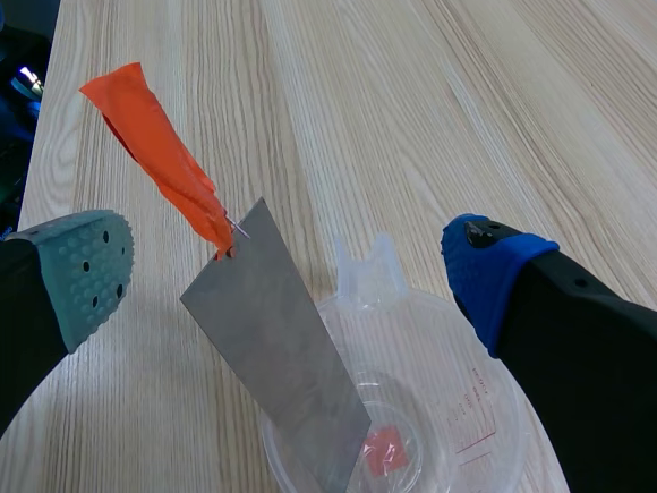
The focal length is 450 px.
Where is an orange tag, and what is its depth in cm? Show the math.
Position in the image: (131, 110)
Opposite edges: (108, 74), (231, 235)
Size in pixels = √((231 - 108)² + (235 - 74)²) = 203 px
Actual size ≈ 5.0 cm
Depth = focal length · actual size / size in pixels = 450 · 5.0 / 203 = 11.1 cm
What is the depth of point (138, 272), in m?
0.282
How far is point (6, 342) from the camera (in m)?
0.080
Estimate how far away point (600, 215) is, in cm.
29.9
